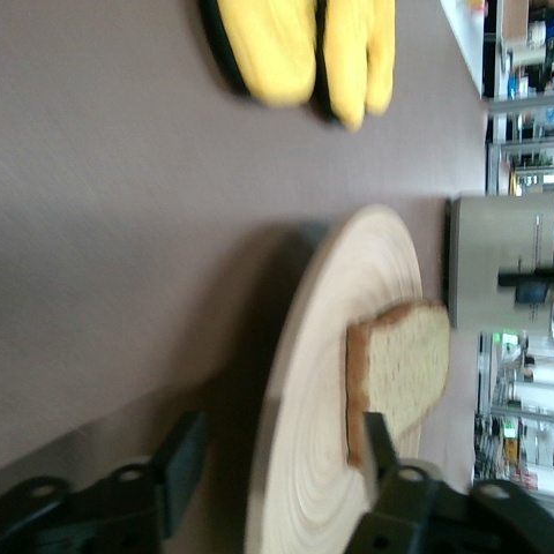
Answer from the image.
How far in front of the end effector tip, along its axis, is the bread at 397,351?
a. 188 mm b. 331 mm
a

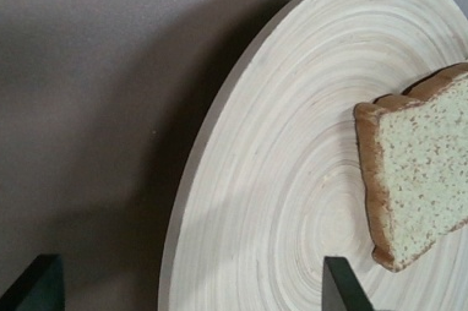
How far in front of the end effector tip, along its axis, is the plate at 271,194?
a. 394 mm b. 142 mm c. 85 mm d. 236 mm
c

